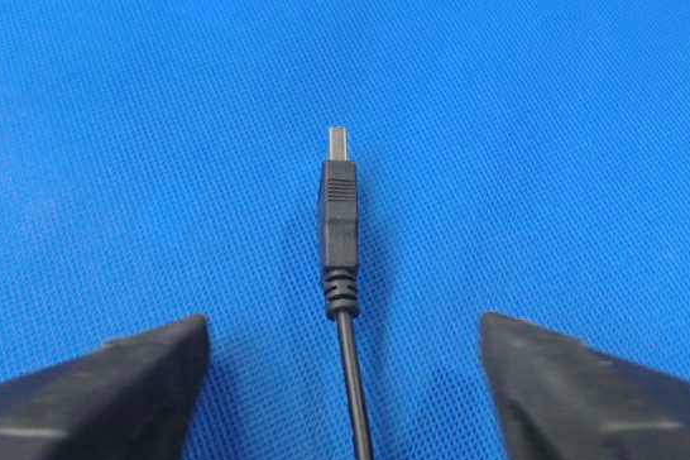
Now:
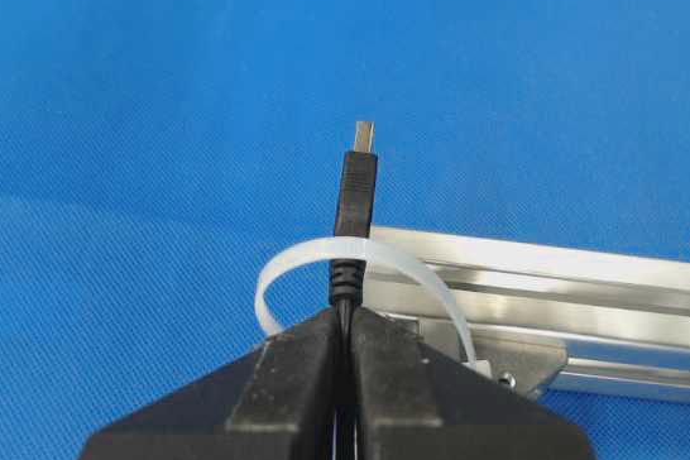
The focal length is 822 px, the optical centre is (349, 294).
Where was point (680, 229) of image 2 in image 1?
out of view
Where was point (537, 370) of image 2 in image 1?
out of view
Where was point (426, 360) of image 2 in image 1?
on the gripper
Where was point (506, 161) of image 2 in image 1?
out of view
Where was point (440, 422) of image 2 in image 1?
on the gripper
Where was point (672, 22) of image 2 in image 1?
out of view
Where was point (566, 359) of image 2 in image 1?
out of view
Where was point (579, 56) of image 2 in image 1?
out of view
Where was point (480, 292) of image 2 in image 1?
out of view
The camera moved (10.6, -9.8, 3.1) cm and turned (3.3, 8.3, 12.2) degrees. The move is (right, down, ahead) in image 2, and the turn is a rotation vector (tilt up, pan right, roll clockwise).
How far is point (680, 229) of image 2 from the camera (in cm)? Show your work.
In image 1: out of view, so can't triangulate
Depth ≈ 27.2 cm
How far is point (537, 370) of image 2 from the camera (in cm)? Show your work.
In image 1: out of view, so can't triangulate
Depth ≈ 20.8 cm
